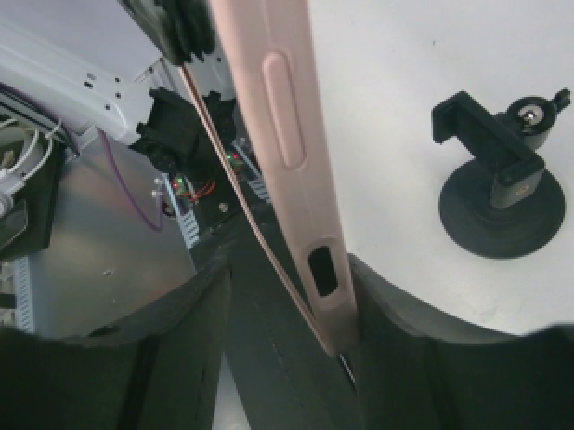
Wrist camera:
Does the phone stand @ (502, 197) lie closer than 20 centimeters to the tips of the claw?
yep

